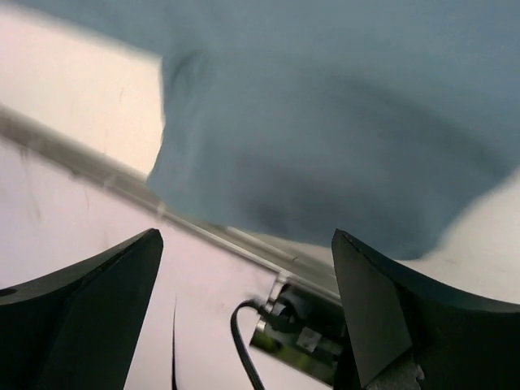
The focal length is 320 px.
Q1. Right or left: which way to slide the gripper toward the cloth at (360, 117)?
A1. right

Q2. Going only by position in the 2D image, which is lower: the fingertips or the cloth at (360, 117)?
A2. the fingertips

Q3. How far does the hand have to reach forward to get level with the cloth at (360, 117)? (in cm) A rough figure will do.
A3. 8 centimetres

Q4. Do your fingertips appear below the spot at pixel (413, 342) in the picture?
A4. no

